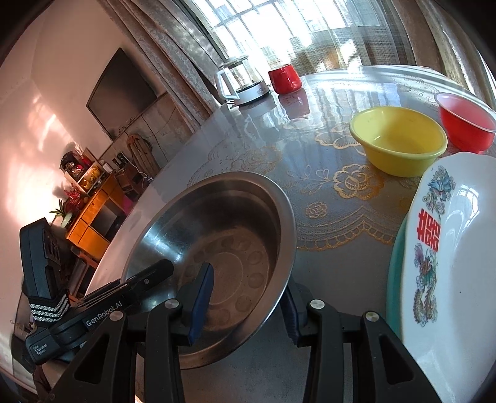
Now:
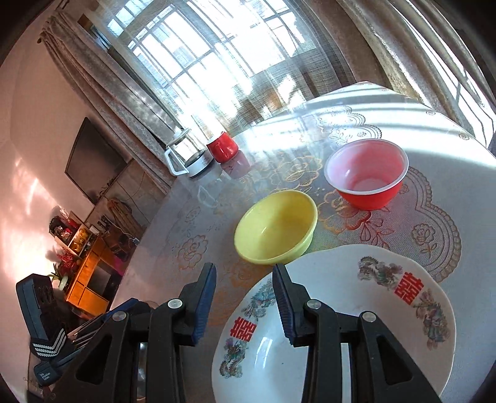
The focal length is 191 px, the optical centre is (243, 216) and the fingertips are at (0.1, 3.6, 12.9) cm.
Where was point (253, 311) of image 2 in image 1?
[434, 204]
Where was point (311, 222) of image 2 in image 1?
[441, 138]
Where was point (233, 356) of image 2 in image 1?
[426, 280]
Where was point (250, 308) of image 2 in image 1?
[430, 199]
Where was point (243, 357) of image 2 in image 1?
[436, 280]
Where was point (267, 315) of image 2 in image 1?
[446, 212]
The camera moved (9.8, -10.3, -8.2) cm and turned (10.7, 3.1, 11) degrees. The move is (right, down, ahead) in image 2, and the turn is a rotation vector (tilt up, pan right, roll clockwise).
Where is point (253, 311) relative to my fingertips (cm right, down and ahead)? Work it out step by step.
Match in image 1: (434, 204)
Lens distortion: too large to triangulate
Depth by eye ≈ 16.1 cm
Right of the camera ≈ 1.0 cm
Down from the camera ≈ 8.8 cm
From the fingertips = (right, down, depth) - fingertips = (1.0, 8.8, 16.1) - (0.1, 3.6, 12.9) = (0.9, 5.2, 3.2) cm
Between the fingers? no
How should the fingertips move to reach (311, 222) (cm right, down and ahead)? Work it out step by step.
Match in image 1: (441, 138)
Lens distortion: too large to triangulate
Depth by eye ≈ 21.5 cm
Right of the camera ≈ 8.1 cm
Down from the camera ≈ 0.7 cm
From the fingertips = (right, down, depth) - fingertips = (8.1, 0.7, 21.5) - (0.1, 3.6, 12.9) = (8.0, -2.9, 8.6) cm
Between the fingers? no
